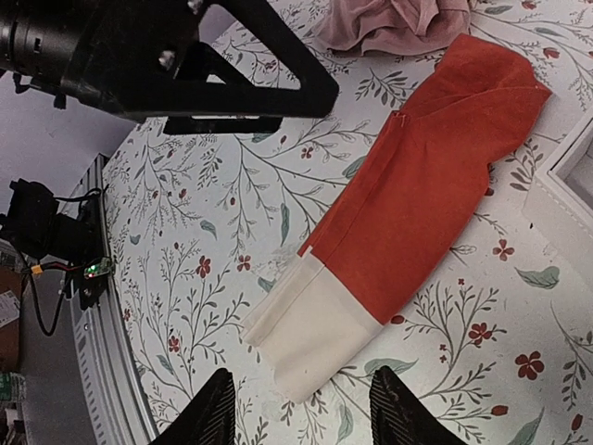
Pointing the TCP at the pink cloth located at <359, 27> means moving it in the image up.
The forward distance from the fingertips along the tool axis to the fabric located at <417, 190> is 10.8 cm.
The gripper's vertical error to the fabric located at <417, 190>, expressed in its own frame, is 2.7 cm up.
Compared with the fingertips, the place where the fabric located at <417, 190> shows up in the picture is higher.
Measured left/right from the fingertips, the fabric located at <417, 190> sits 7.1 cm right.
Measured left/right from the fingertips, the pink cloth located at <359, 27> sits 5.6 cm right.
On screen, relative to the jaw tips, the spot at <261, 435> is lower.
